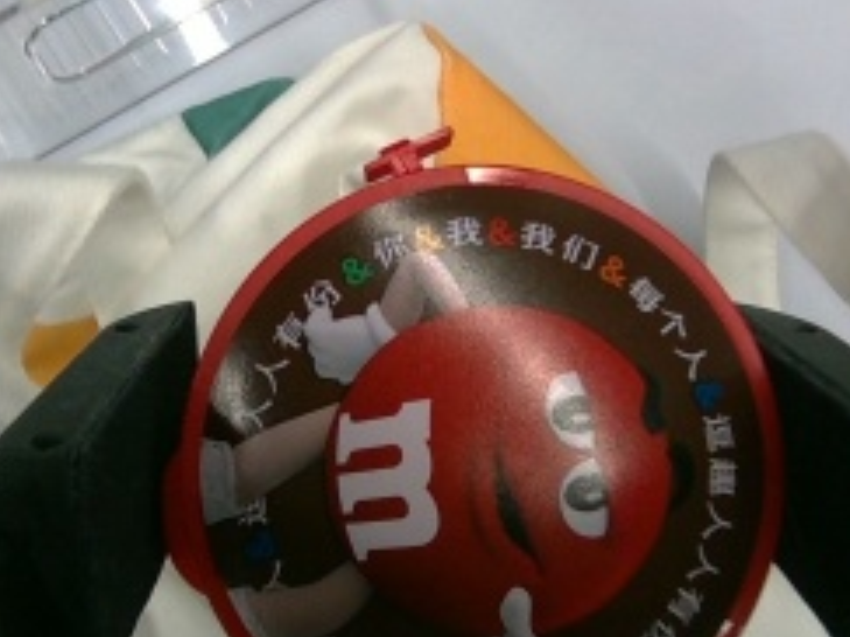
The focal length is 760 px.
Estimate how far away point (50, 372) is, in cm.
20.7
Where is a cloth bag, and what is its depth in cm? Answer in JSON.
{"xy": [176, 232], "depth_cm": 19.3}
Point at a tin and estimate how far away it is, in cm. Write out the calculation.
Location: (473, 449)
Endpoints: (183, 441), (778, 441)
Size in pixels = 778 - 183 = 595 px
Real size ≈ 6.2 cm
Distance from the camera = focal length · real size / size in pixels = 760 · 6.2 / 595 = 7.9 cm
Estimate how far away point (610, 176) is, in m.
0.267
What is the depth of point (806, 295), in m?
0.270
